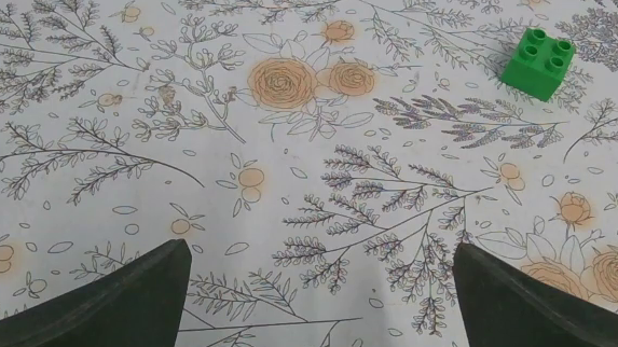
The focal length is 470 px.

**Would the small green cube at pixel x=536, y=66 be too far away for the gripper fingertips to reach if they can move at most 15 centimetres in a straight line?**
Yes

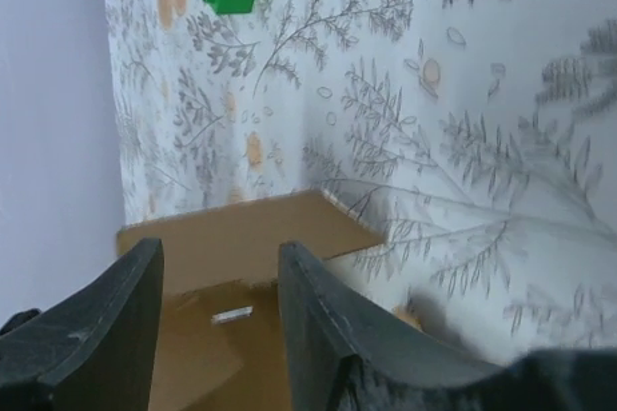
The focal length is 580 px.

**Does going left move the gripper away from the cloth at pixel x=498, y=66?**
Yes

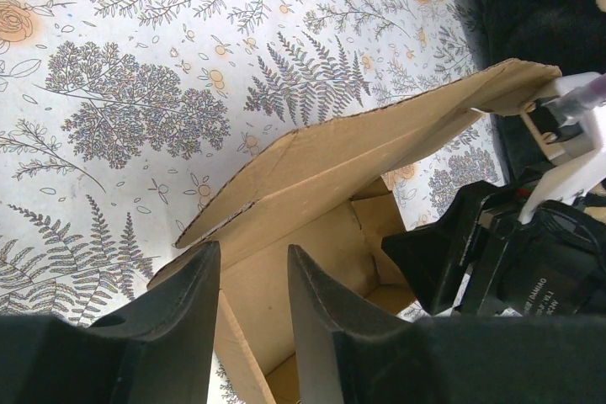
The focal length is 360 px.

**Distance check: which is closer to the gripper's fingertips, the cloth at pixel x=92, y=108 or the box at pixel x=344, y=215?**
The cloth

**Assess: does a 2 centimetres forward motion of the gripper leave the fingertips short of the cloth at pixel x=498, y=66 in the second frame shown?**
Yes

